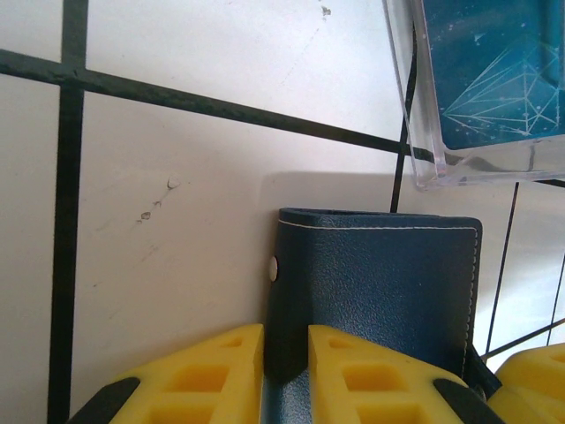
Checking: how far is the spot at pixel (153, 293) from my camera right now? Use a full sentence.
Seen from the camera, the spot at pixel (153, 293) lies at a depth of 78 millimeters.
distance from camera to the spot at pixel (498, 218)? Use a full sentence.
The spot at pixel (498, 218) appears at a camera distance of 174 millimeters.
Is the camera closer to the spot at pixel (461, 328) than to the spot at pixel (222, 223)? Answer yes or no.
No
